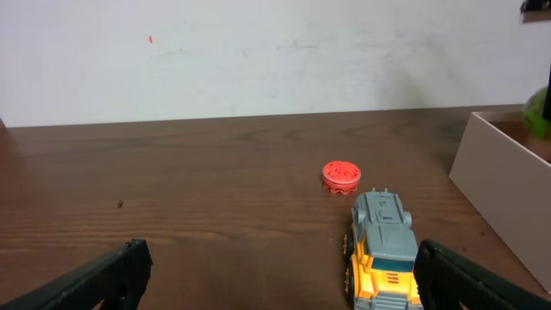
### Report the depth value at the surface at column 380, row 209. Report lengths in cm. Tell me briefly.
Its depth is about 26 centimeters.

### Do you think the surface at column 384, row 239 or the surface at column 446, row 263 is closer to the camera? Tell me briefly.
The surface at column 446, row 263, by the look of it.

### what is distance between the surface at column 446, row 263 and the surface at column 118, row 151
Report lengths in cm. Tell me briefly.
The distance is about 54 centimeters.

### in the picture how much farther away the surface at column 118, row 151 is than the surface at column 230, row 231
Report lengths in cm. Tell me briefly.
Around 17 centimeters deeper.

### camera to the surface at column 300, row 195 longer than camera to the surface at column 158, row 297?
Yep

